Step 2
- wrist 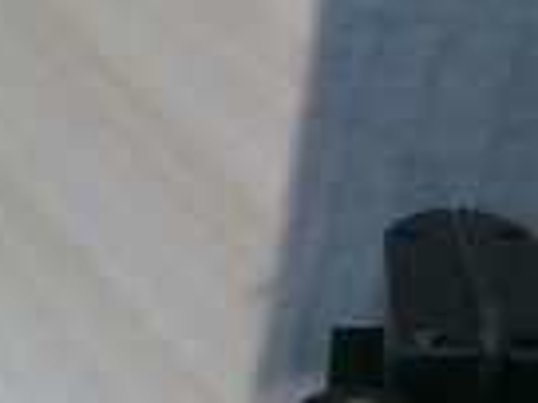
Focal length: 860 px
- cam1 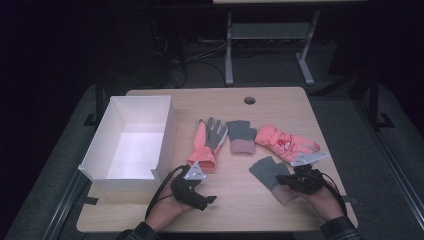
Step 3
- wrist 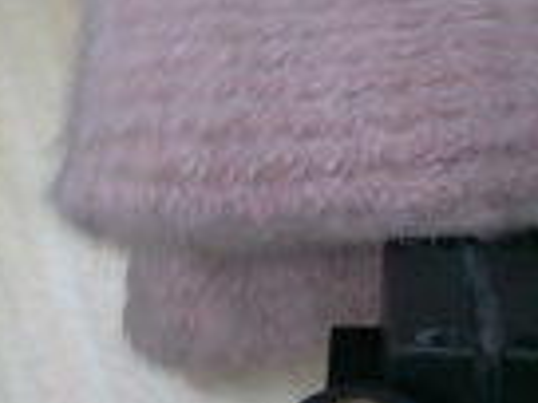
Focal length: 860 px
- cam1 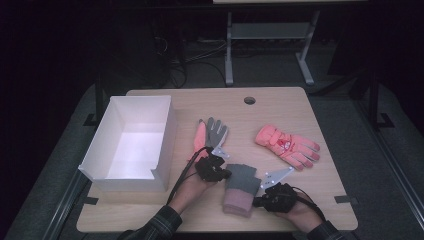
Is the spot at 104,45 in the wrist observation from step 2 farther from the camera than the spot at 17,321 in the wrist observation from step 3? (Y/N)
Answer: Y
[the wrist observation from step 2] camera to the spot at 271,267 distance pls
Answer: Approximately 150 millimeters
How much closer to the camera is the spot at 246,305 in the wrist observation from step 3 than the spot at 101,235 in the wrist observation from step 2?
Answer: 61 millimeters
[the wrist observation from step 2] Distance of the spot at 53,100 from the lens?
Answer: Approximately 176 millimeters
